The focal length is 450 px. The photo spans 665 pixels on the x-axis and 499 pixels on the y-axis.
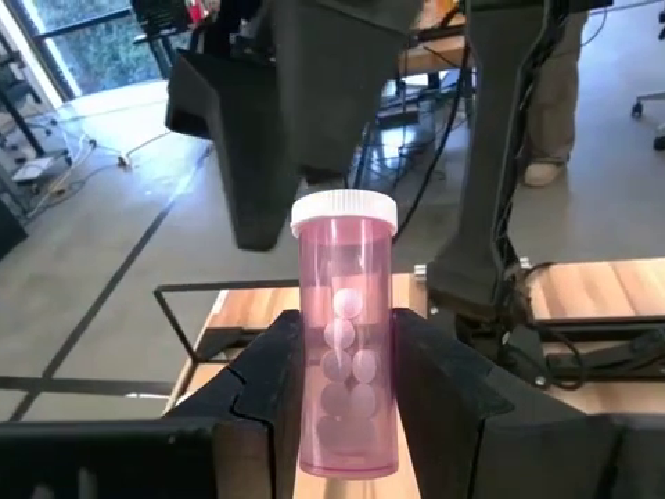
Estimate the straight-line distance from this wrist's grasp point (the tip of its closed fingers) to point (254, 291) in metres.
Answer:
0.638

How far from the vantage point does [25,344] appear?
6.833 ft

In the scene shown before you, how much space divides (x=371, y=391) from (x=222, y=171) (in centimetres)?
8.2

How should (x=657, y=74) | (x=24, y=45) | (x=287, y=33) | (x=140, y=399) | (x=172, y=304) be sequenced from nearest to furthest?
(x=287, y=33)
(x=140, y=399)
(x=172, y=304)
(x=657, y=74)
(x=24, y=45)

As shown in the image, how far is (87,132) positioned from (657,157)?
464.9 centimetres

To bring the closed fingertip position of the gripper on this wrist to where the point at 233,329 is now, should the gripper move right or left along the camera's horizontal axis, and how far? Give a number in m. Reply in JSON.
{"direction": "left", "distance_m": 0.147}

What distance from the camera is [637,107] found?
2484 mm

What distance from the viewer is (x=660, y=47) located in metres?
3.089

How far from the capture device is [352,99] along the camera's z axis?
0.098m

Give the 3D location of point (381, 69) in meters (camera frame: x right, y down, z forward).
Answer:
(0.011, -0.040, 0.100)

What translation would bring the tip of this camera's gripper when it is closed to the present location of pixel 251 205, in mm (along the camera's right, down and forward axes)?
(-27, -33, 23)

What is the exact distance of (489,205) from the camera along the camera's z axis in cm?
42.8

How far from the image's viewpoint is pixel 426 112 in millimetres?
2794

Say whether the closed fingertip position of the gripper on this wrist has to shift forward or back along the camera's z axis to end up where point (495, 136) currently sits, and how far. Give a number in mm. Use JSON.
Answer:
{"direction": "forward", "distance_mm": 301}

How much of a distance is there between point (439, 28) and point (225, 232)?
4.909ft

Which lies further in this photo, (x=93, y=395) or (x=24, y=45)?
(x=24, y=45)

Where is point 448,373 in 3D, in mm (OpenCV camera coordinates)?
(18, 20, 73)

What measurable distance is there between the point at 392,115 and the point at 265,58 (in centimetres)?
262.8

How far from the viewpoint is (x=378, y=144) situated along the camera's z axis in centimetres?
268.9

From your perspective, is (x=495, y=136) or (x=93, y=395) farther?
(x=93, y=395)

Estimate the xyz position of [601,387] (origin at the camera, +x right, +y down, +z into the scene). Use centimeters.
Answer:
(28.4, 14.6, 48.9)

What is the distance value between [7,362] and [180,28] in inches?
123.35

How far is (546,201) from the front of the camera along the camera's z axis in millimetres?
2105

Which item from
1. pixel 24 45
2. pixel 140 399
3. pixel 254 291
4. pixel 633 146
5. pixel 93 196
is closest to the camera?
pixel 254 291

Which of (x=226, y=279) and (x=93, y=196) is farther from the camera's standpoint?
(x=93, y=196)

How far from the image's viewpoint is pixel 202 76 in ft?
0.490
